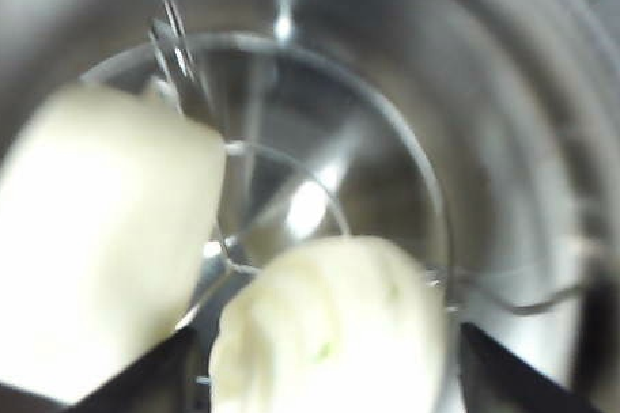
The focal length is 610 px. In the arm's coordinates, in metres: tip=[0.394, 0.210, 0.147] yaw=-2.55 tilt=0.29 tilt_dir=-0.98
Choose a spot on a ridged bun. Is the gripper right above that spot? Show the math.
Ridged bun: pixel (331, 364)
Spot straight below the gripper: (332, 346)
Offset right in the picture: about -0.001 m
Offset up in the picture: about -0.001 m
Picture right, in the arm's axes = (cos(yaw), sin(yaw)) = (cos(-2.55), sin(-2.55)) = (-0.830, -0.558)
Picture up, in the arm's axes = (-sin(yaw), cos(yaw)) = (0.558, -0.830)
Move = offset right * picture right + offset up * picture up = -0.001 * (-0.830, -0.558) + (-0.001) * (0.558, -0.830) = (0.000, 0.001) m
New position = tip + move = (0.394, 0.210) + (0.000, 0.001) = (0.394, 0.211) m
Length of the move = sqrt(0.000^2 + 0.001^2) = 0.001 m
Lined up (within 0.02 m)? 0.001 < 0.02, so yes
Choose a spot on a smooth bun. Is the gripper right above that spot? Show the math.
Smooth bun: pixel (87, 242)
Spot straight below the gripper: (332, 346)
Offset right in the picture: about -0.044 m
Offset up in the picture: about 0.022 m
Picture right, in the arm's axes = (cos(yaw), sin(yaw)) = (cos(-2.55), sin(-2.55)) = (-0.830, -0.558)
Picture up, in the arm's axes = (-sin(yaw), cos(yaw)) = (0.558, -0.830)
Move = offset right * picture right + offset up * picture up = -0.044 * (-0.830, -0.558) + 0.022 * (0.558, -0.830) = (0.049, 0.006) m
New position = tip + move = (0.394, 0.210) + (0.049, 0.006) = (0.443, 0.216) m
Length of the move = sqrt(0.049^2 + 0.006^2) = 0.049 m
Lined up (within 0.02 m)? 0.049 >= 0.02, so no
